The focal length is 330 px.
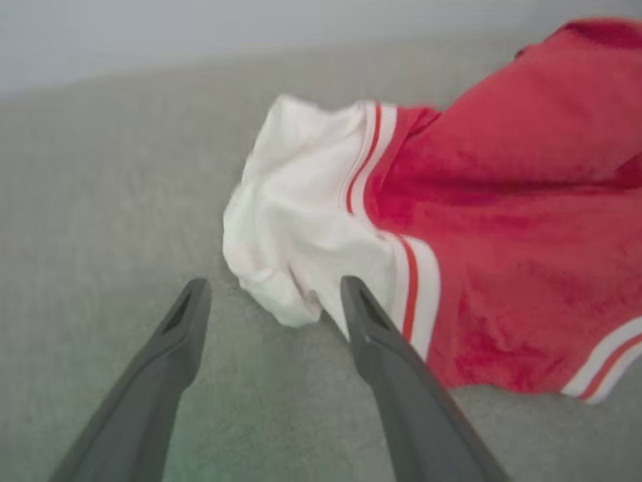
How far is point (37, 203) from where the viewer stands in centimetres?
20.4

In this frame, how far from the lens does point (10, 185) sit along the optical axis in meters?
0.214

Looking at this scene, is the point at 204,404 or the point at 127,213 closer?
the point at 204,404

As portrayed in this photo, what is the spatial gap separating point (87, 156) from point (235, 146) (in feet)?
0.401

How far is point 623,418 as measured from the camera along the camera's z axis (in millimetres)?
159

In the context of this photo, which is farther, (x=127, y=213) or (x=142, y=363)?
(x=127, y=213)

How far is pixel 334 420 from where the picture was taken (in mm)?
140

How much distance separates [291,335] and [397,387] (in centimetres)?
9.5

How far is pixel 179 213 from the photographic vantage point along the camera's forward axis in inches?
8.04

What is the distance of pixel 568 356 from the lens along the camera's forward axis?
0.500ft

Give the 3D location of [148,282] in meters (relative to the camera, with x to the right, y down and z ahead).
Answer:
(-0.095, 0.023, 0.170)

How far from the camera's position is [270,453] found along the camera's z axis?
0.128 meters

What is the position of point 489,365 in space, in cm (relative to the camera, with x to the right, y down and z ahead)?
(7.7, 5.7, 15.5)

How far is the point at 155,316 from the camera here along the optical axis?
158 millimetres

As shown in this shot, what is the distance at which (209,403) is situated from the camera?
136mm

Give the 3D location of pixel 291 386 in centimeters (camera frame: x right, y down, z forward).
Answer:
(-1.3, 6.6, 14.6)

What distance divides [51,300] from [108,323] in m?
0.039

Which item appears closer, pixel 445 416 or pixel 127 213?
pixel 445 416

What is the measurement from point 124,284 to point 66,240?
0.188ft

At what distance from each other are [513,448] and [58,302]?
232 mm

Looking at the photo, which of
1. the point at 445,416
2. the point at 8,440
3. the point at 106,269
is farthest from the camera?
the point at 106,269

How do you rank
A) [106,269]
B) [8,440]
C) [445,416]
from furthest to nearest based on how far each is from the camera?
[106,269] → [8,440] → [445,416]

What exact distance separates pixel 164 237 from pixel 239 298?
2.58 inches
